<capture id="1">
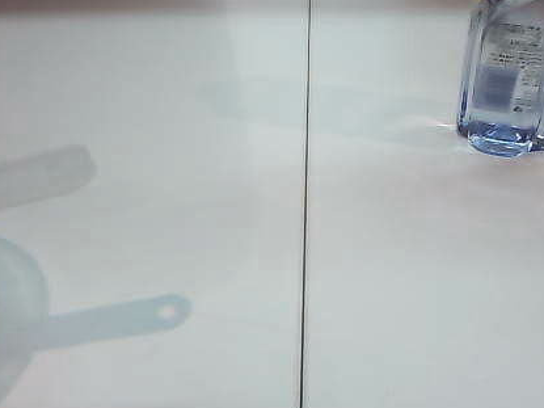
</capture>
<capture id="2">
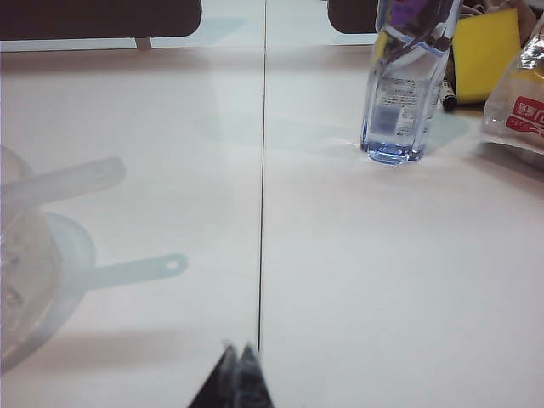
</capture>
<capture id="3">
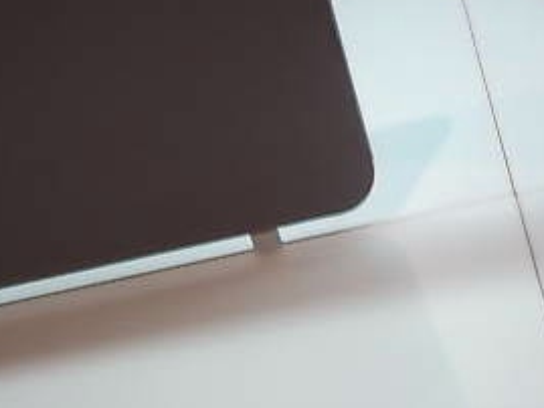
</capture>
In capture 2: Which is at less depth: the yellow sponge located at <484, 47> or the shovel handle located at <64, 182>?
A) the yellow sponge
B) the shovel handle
B) the shovel handle
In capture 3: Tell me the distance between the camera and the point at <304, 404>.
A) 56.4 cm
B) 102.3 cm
A) 56.4 cm
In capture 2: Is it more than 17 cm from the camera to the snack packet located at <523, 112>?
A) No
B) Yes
B) Yes
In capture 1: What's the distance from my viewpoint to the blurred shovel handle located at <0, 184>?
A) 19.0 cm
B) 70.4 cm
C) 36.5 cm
C) 36.5 cm
